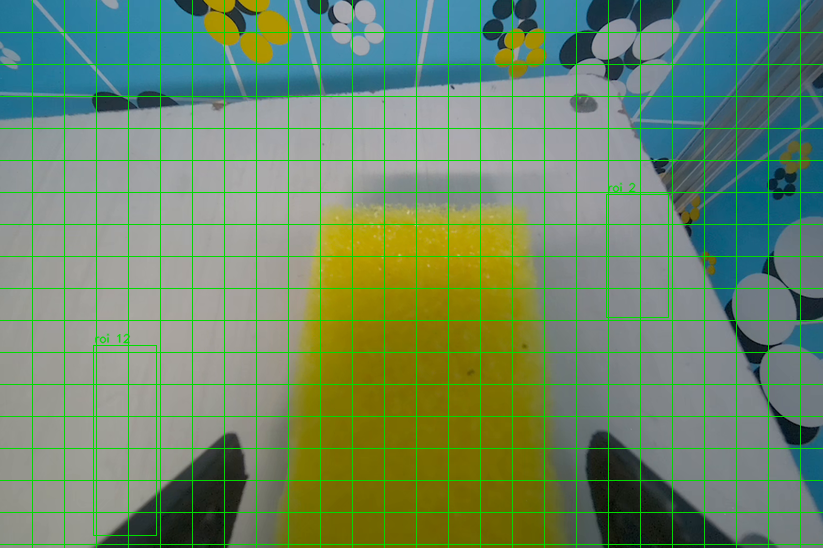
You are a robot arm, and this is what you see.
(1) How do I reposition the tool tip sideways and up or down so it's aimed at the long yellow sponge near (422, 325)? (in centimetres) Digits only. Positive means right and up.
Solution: 0.4, 2.4
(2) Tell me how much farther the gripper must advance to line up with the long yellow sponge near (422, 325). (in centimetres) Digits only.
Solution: 1.8
